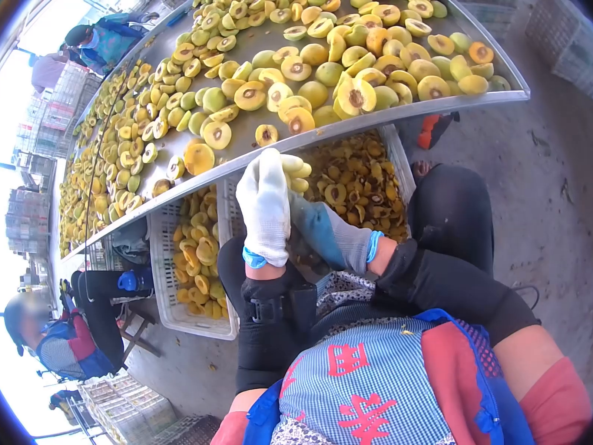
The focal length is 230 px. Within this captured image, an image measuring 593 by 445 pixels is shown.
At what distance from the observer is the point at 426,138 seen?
1.980ft

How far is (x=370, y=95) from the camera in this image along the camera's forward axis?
289 mm

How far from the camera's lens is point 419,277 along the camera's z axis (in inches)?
8.76

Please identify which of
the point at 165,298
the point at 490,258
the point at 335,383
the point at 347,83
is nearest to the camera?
the point at 335,383

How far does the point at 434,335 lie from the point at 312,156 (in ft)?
1.955

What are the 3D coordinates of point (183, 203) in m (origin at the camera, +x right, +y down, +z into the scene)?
(-0.449, -0.074, 0.826)

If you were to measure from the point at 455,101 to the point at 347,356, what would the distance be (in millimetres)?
388

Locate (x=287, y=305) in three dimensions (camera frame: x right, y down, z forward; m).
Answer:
(-0.013, 0.111, 0.292)

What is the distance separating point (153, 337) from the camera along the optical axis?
3.571ft

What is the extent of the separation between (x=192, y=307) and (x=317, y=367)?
0.748 m

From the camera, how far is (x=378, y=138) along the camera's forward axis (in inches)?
24.67

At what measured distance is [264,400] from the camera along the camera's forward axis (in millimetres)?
191

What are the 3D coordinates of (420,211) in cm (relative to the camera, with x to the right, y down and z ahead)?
(18.2, -1.6, 30.0)

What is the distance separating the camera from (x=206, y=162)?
16.97 inches

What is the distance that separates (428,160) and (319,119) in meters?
0.514

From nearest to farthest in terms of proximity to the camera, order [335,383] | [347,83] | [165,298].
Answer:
[335,383]
[347,83]
[165,298]

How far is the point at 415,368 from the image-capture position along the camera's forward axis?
0.471ft

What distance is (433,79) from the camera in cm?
26.6

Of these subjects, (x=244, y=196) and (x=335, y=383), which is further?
(x=244, y=196)

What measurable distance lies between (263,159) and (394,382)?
27.8cm

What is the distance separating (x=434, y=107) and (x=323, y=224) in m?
0.254

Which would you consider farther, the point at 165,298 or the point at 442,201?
the point at 165,298
